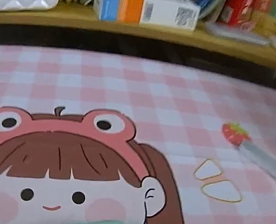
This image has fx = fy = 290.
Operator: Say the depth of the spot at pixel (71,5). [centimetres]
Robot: About 42.1 cm.
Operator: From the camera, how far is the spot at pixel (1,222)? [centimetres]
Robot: About 16.9 cm.
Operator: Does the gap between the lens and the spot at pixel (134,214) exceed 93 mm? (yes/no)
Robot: Yes.
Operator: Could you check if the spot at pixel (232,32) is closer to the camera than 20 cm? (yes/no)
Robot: No.
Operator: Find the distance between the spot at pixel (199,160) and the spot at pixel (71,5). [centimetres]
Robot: About 30.0 cm.
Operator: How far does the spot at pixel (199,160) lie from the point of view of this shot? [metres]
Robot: About 0.266 m.
